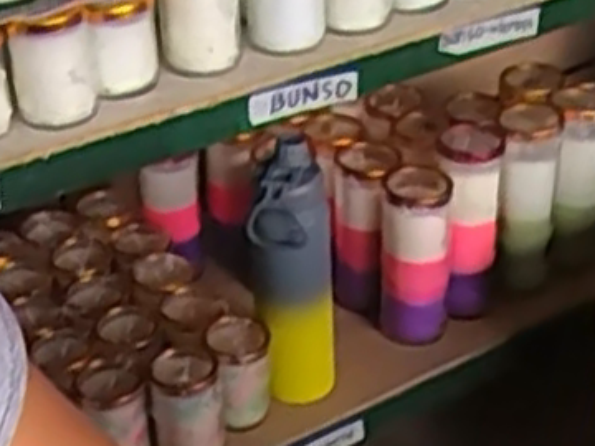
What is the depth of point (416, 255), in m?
1.153
